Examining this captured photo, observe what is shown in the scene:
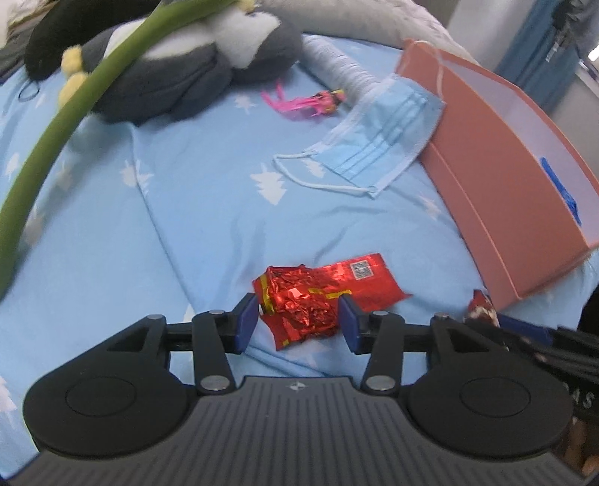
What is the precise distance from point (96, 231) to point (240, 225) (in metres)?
0.126

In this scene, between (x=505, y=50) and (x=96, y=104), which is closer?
(x=96, y=104)

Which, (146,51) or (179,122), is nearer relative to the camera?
(146,51)

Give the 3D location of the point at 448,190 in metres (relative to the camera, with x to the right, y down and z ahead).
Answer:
(0.168, -0.049, 0.283)

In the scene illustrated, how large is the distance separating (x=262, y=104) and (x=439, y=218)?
245 millimetres

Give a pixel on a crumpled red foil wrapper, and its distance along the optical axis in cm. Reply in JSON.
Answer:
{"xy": [311, 299], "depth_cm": 16.8}

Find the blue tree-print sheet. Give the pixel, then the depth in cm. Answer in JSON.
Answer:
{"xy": [187, 209], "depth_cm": 21.7}

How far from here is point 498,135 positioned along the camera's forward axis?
20.5 cm

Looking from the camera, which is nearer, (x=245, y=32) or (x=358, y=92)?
(x=245, y=32)

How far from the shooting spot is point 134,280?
0.585 feet

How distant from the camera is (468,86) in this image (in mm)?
226

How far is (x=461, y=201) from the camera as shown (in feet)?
0.869

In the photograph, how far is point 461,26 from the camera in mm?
1268

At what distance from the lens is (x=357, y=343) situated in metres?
0.103

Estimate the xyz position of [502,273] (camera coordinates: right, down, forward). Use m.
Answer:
(0.194, 0.037, 0.214)

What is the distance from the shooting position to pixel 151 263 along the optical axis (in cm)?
18.8

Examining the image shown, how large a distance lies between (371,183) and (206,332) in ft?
0.765

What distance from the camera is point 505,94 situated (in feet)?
1.267

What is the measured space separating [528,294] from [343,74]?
34.1cm
